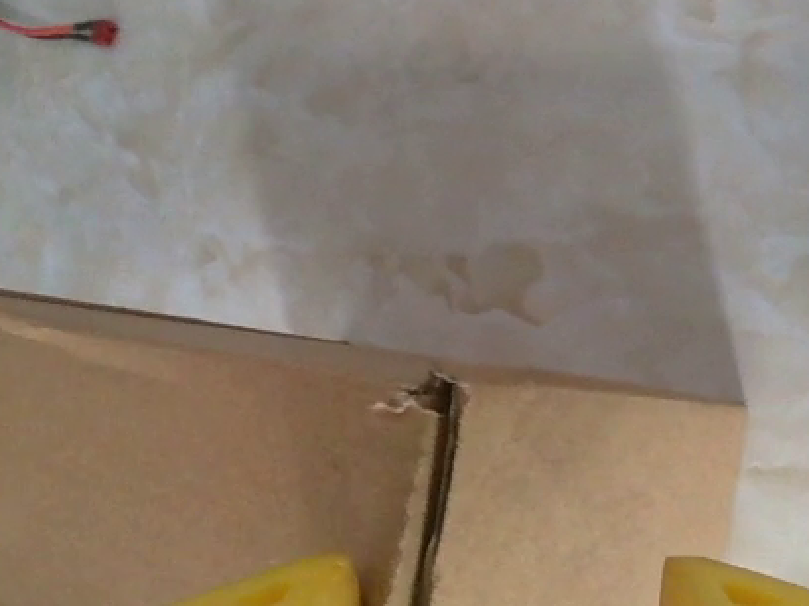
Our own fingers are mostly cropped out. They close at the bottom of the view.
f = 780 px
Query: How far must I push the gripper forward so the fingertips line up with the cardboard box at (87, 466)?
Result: 3.5 centimetres
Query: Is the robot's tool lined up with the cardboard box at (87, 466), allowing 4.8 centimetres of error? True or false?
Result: False
